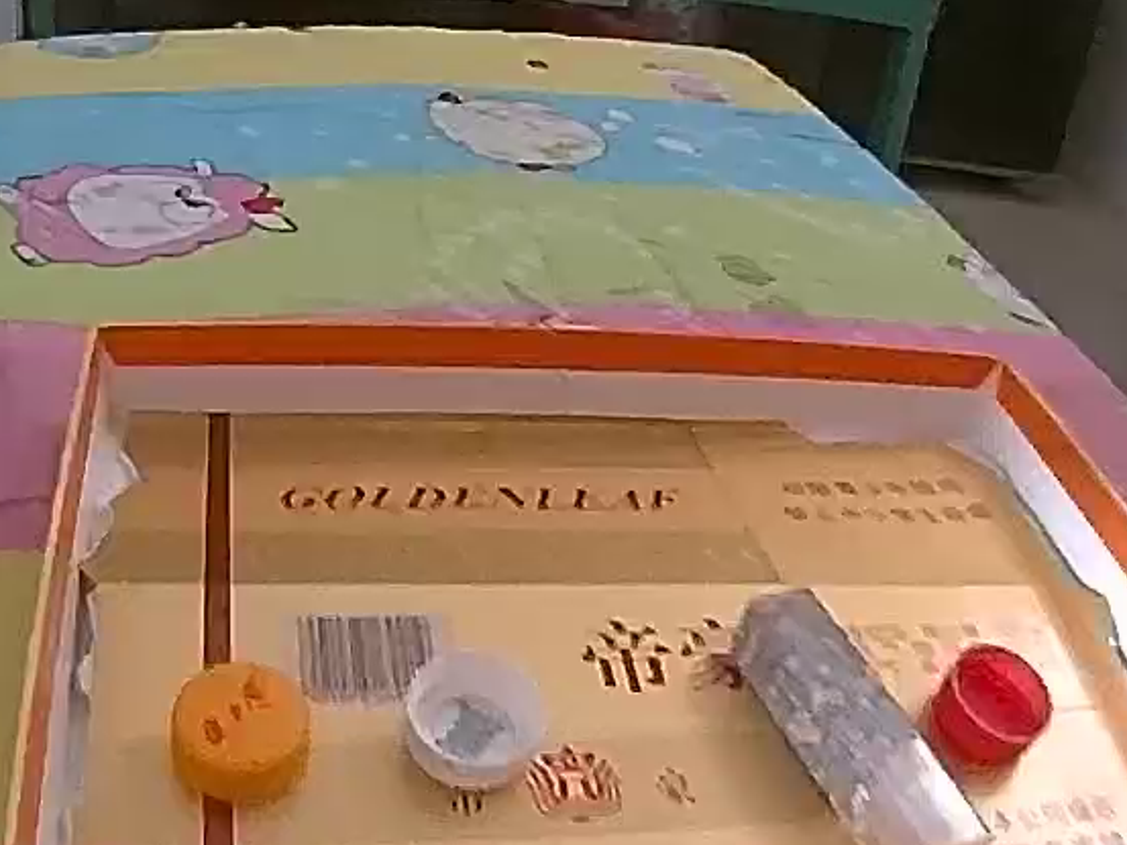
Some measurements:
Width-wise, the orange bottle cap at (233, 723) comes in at 3.0 centimetres.
